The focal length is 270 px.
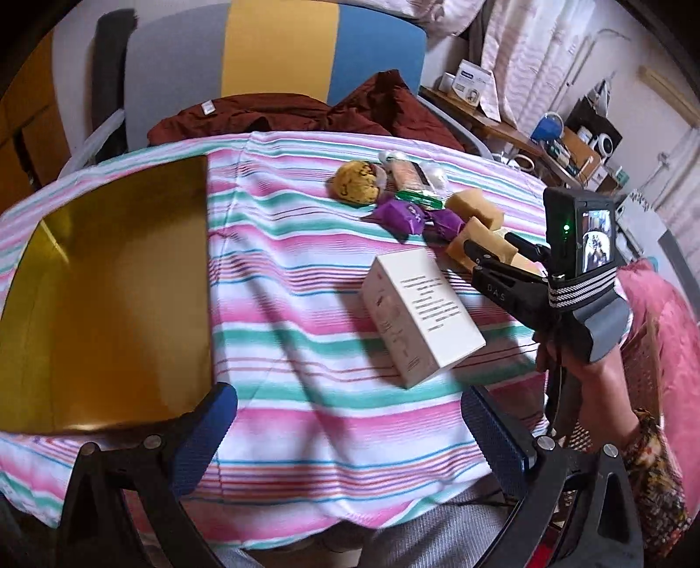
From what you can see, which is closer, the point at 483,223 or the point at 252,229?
the point at 252,229

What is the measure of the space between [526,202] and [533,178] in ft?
0.876

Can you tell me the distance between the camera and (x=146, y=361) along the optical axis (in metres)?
0.171

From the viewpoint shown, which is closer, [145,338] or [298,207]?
[145,338]

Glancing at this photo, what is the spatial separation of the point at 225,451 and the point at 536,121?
2166 mm

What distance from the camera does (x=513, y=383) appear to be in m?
0.227

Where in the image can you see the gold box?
(110, 297)

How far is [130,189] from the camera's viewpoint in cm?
22.3

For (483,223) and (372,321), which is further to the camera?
(483,223)

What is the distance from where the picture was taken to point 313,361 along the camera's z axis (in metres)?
0.195

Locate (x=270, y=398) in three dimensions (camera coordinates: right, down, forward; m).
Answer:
(-0.056, 0.067, 0.181)

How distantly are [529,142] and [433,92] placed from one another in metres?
0.555

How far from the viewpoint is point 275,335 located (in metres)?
0.207

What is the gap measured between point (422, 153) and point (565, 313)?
1.478 ft

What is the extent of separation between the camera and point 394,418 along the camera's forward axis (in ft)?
0.625

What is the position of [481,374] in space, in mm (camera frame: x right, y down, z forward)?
(126, 65, 225)

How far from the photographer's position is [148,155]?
31.1 cm

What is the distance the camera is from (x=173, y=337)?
0.615ft
